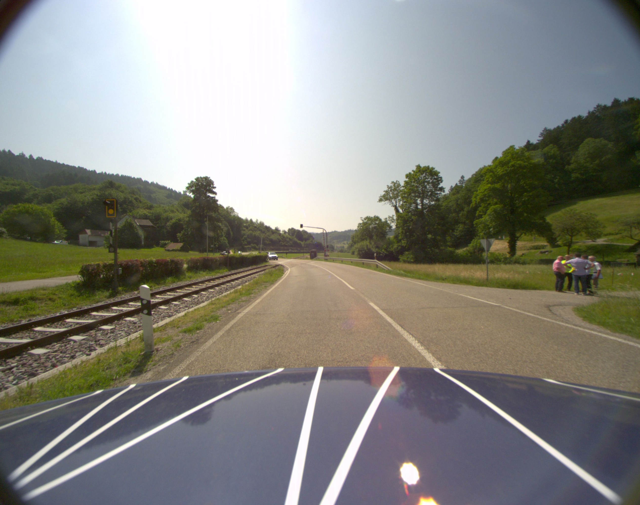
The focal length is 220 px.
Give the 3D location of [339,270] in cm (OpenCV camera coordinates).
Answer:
(147, 122, 1778)

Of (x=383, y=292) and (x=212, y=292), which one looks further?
(x=212, y=292)

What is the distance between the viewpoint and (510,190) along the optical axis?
4272 cm

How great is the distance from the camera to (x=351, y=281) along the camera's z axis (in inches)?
456

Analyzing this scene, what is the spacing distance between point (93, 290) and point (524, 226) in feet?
174

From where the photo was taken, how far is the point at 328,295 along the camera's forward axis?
29.8ft

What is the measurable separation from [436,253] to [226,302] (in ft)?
126

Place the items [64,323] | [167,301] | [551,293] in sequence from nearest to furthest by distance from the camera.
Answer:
[64,323]
[167,301]
[551,293]

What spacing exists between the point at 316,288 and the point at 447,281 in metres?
6.95

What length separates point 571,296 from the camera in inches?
358

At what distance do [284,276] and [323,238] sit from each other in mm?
25798

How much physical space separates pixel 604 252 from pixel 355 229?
47.7 m

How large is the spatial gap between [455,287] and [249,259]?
81.8 feet

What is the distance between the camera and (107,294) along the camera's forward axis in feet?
33.1

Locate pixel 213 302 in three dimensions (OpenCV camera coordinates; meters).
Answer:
(-4.04, 1.79, 8.46)

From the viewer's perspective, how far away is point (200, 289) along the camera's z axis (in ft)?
39.0

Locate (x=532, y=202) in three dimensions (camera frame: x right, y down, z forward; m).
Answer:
(37.27, -9.26, 39.69)

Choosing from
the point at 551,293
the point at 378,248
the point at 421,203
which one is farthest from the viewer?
the point at 378,248

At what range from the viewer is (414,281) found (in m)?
10.9

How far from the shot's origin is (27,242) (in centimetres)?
5644

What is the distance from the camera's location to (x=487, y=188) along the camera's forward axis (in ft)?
137

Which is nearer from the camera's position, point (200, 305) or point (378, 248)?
point (200, 305)

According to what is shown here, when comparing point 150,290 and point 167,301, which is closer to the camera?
point 167,301
